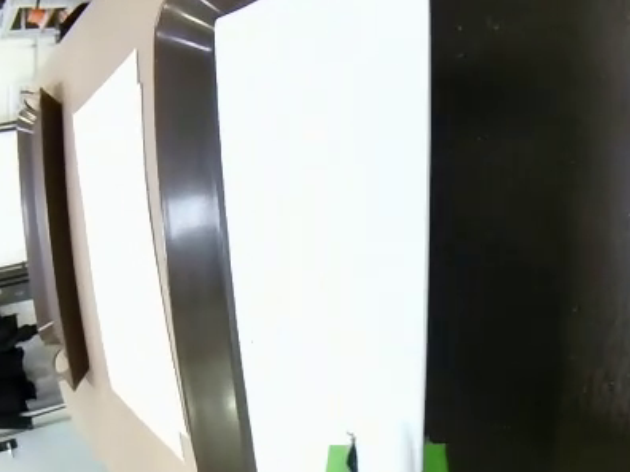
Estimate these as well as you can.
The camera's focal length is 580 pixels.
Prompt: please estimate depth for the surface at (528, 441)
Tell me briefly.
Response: It's about 15.4 centimeters away.

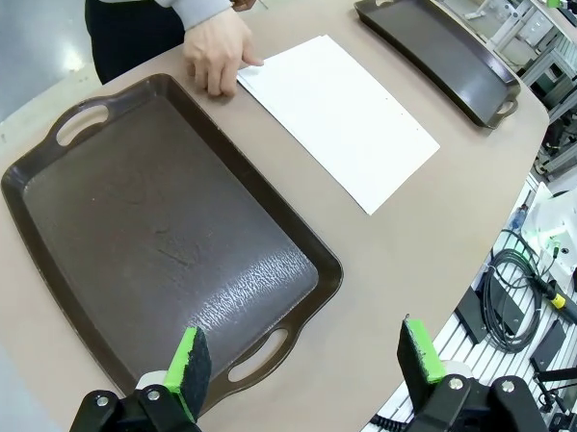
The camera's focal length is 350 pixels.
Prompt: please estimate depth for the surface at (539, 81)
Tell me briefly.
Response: It's about 198.3 centimeters away.

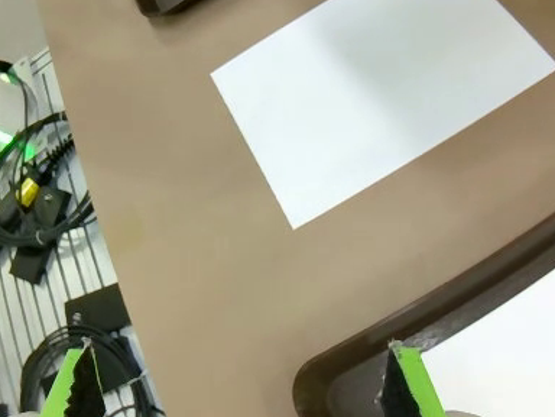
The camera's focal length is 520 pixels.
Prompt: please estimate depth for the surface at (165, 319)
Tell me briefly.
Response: It's about 48.1 centimeters away.

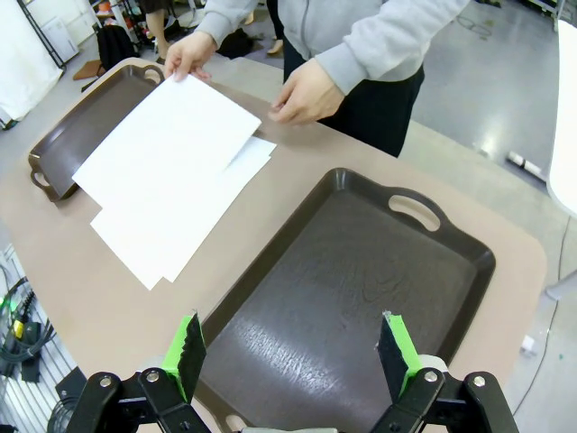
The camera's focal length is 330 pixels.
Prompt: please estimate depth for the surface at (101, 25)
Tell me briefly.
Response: It's about 239.6 centimeters away.

